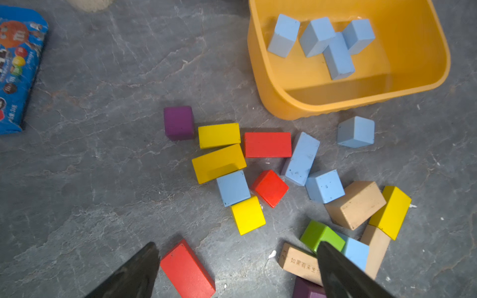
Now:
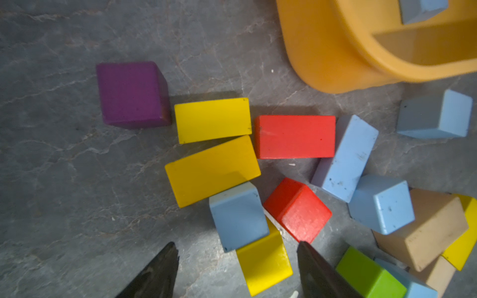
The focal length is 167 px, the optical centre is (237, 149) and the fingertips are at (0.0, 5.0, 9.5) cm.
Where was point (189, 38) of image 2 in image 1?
[206, 92]
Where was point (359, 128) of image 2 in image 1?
[306, 139]
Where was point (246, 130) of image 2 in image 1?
[237, 141]
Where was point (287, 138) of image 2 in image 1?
[261, 145]
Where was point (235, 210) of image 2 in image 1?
[231, 184]
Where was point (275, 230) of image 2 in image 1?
[254, 196]
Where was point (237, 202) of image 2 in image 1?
[232, 178]
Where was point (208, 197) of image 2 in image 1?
[216, 178]
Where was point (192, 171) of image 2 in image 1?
[206, 162]
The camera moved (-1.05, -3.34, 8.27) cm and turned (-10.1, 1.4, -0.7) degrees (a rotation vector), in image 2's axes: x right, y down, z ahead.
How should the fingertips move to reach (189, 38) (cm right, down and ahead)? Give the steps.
Match in image 1: (206, 92)
Lens distortion: small
With the camera's turn undone = (206, 92) rotated by (10.1, -1.4, 0.7) degrees = (200, 56)
Disparity in y = 56 − 38 = 18 px
Pixels from centre = 56 − 149 = -93 px
Depth = (focal length × move down − pixels from centre × move ahead) ÷ disparity = (167 × (-3.34) − (-93) × 8.27) ÷ 18 = (-557.78 − (-769.11)) ÷ 18 = 211.33 ÷ 18 = 11.7 cm
Right of the camera ≈ -3.3 cm
Down from the camera ≈ -7.4 cm
Offset = (right, down, depth) − fingertips = (-3.3, -7.4, 11.7) − (0.0, 5.0, 9.5) = (-3.3, -12.4, 2.2) cm
Is that point where the fingertips would close? no
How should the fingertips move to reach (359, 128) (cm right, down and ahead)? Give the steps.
Match in image 1: (306, 139)
Lens distortion: small
With the camera's turn undone = (306, 139) rotated by (10.1, -1.4, 0.7) degrees = (303, 110)
Disparity in x = 303 − 359 = -56 px
Pixels from centre = 303 − 237 = 66 px
Depth = (focal length × move right − pixels from centre × move ahead) ÷ disparity = (167 × (-1.05) − 66 × 8.27) ÷ (-56) = (-175.35 − 545.82) ÷ (-56) = -721.17 ÷ (-56) = 12.9 cm
Right of the camera = (x − centre x) × depth ÷ focal length = (359 − 237) × 12.9 ÷ 167 = 9.4 cm
Down from the camera = (y − centre y) × depth ÷ focal length = (128 − 149) × 12.9 ÷ 167 = -1.6 cm
Offset = (right, down, depth) − fingertips = (9.4, -1.6, 12.9) − (0.0, 5.0, 9.5) = (9.4, -6.6, 3.4) cm
Is that point where the fingertips would close? no
